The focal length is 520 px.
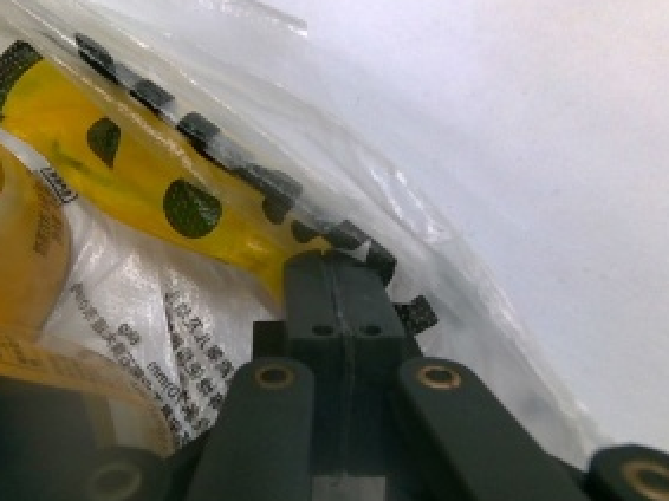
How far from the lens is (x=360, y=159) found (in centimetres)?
12.0

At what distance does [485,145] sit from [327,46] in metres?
0.055

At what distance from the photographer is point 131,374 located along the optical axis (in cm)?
9.3

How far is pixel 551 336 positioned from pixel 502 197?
34 mm

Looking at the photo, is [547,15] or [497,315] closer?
[497,315]

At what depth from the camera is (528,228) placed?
0.122 meters

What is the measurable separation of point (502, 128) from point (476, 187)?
19mm

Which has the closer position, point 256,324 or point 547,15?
point 256,324

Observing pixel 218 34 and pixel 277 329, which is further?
pixel 218 34

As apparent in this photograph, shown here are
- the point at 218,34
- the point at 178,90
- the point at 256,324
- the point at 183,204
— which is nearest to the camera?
the point at 256,324

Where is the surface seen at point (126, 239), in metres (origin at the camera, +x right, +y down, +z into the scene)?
(-0.047, -0.002, 0.111)

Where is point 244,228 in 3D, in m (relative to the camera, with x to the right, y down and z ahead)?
(-0.019, -0.005, 0.107)

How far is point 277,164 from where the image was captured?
0.115m

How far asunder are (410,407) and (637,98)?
111 millimetres

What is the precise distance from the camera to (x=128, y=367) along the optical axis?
9.4 centimetres

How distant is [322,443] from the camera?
0.259ft

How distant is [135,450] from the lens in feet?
0.188

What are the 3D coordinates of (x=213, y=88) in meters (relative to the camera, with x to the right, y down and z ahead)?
(-0.034, -0.045, 0.141)

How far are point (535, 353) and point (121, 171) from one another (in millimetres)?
98

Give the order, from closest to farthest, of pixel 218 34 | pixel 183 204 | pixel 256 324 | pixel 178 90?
pixel 256 324, pixel 183 204, pixel 178 90, pixel 218 34

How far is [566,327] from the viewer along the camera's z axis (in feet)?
0.367

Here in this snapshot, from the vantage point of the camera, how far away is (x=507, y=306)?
0.346ft
